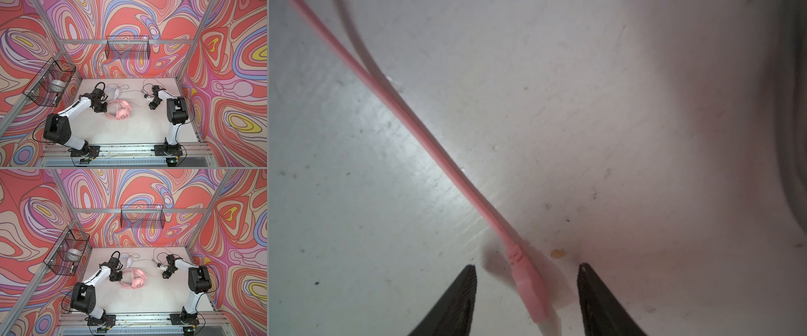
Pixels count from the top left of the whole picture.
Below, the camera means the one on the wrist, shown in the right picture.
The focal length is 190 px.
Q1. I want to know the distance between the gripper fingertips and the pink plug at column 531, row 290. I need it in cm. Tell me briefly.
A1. About 0.9cm.

